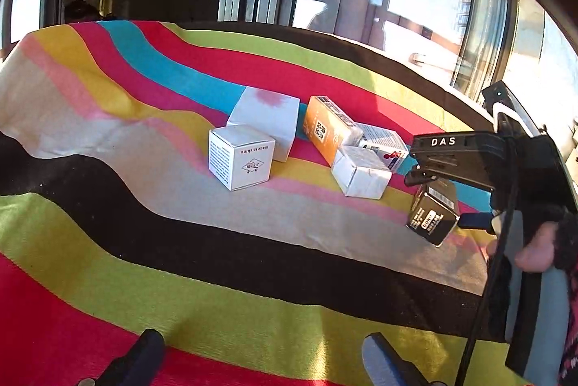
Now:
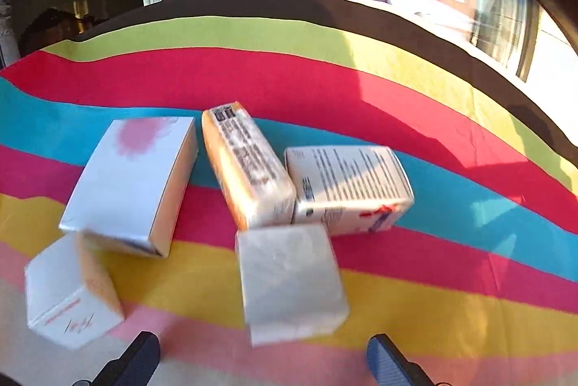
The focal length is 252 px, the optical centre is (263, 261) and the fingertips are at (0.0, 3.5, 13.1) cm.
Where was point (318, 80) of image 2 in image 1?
[355, 97]
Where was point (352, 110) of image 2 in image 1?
[372, 116]
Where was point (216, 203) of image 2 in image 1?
[307, 146]
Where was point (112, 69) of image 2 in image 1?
[222, 57]
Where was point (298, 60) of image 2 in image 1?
[345, 84]
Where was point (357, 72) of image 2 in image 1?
[376, 95]
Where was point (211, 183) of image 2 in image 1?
[303, 137]
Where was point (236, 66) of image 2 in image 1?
[311, 80]
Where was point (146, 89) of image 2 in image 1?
[251, 77]
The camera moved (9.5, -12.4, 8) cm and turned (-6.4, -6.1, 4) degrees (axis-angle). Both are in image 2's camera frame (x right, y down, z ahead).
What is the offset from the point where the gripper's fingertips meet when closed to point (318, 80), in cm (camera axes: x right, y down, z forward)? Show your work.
In image 1: (355, 97)
Lens distortion: too large to triangulate
Depth: about 15.5 cm
Right of the camera: about 4.3 cm
Down from the camera: about -14.1 cm
Offset = (right, down, depth) - fingertips = (4.3, -14.1, 15.5) - (0.0, 3.5, 13.1) = (4.3, -17.6, 2.4) cm
Between the fingers? no
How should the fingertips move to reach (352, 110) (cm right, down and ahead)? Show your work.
In image 1: (372, 116)
Lens distortion: too large to triangulate
Depth: about 15.9 cm
Right of the camera: about 6.8 cm
Down from the camera: about -11.6 cm
Offset = (right, down, depth) - fingertips = (6.8, -11.6, 15.9) - (0.0, 3.5, 13.1) = (6.8, -15.1, 2.8) cm
Between the fingers? no
